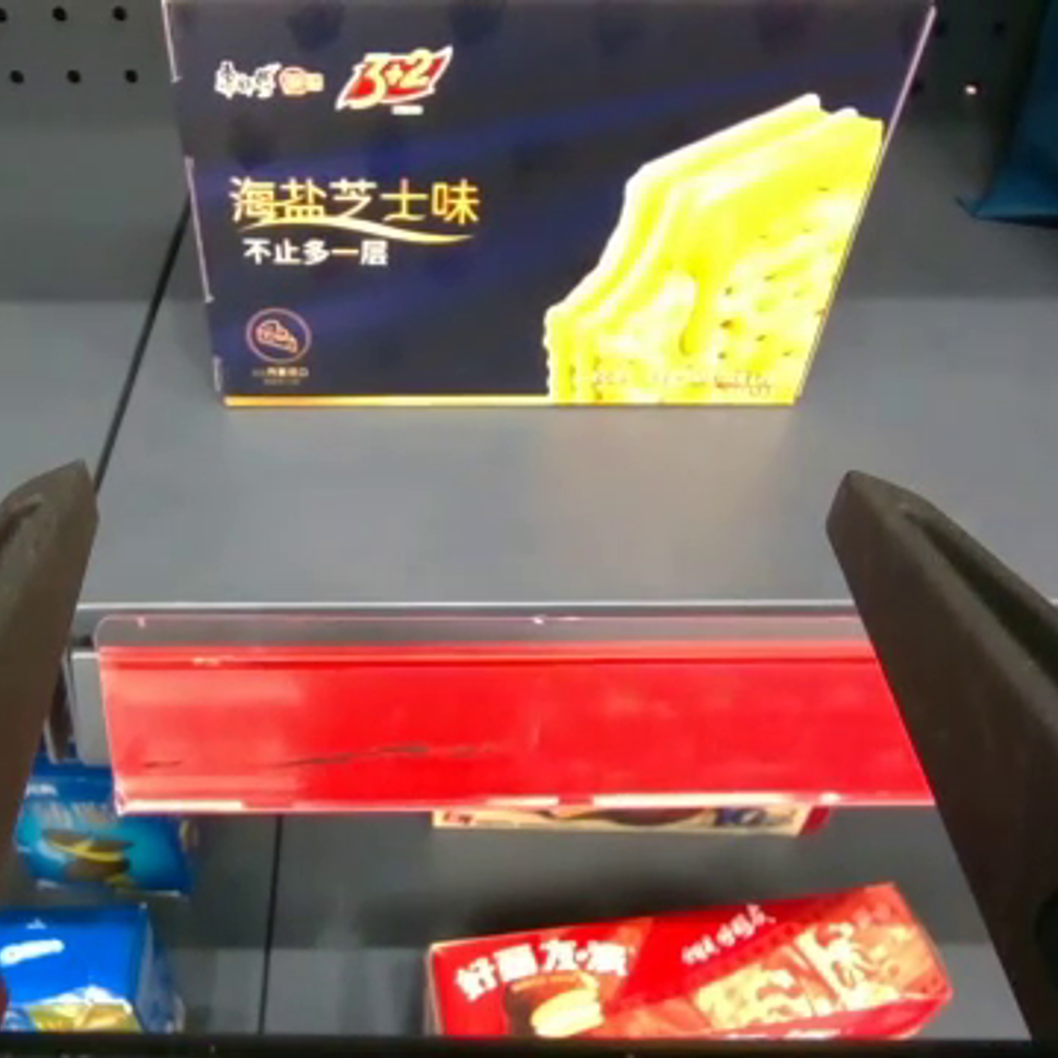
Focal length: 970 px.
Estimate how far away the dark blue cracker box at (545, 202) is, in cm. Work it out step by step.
Real size: about 16.8 cm
Edge pixels: (192, 202), (865, 202)
Size in the image = 865 - 192 = 673 px
Distance from the camera = focal length * real size / size in the image = 970 * 16.8 / 673 = 24.2 cm
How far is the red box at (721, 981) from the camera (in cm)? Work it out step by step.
Real size: about 25.6 cm
Edge pixels: (432, 1018), (937, 955)
Size in the image = sqrt((937 - 432)^2 + (1018 - 955)^2) = 509 px
Distance from the camera = focal length * real size / size in the image = 970 * 25.6 / 509 = 48.8 cm
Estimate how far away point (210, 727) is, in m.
0.228
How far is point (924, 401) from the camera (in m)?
0.287
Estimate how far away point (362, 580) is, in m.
0.232
